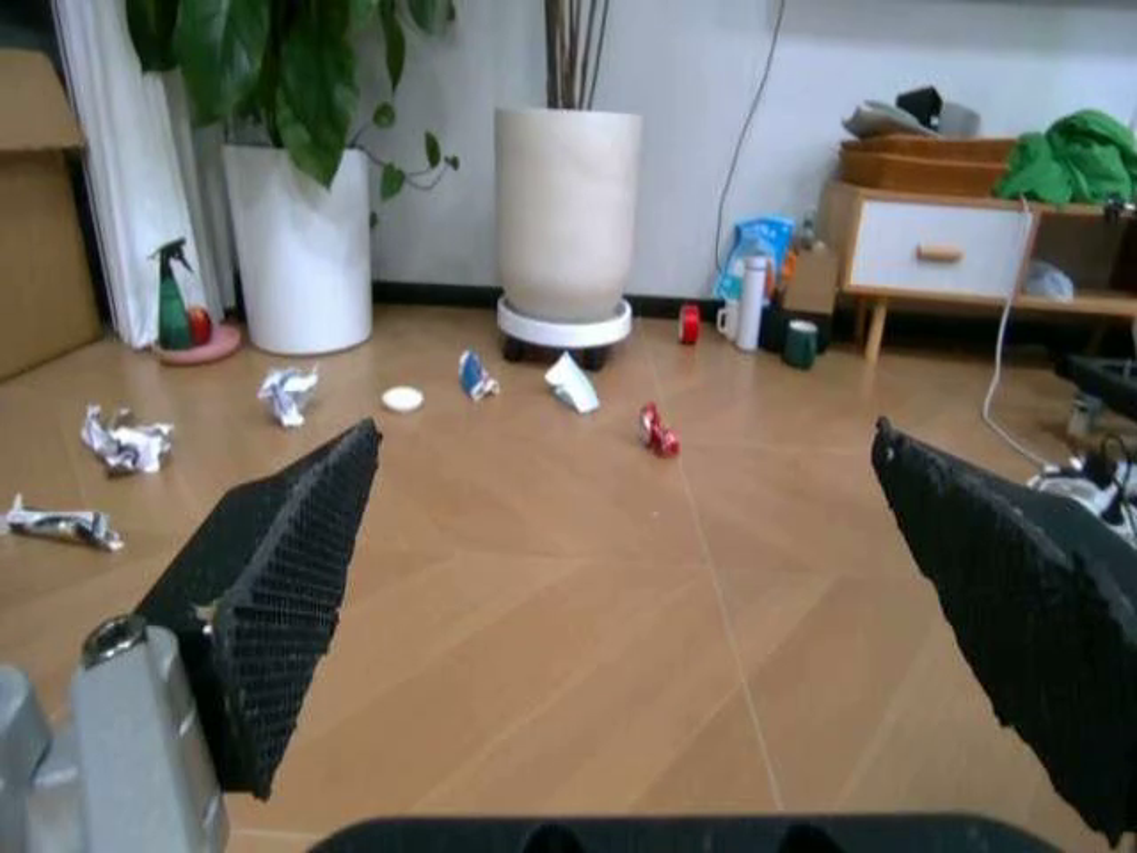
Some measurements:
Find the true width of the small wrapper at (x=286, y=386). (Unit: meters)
around 0.10 metres
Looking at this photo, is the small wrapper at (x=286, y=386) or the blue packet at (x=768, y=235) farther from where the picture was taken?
the blue packet
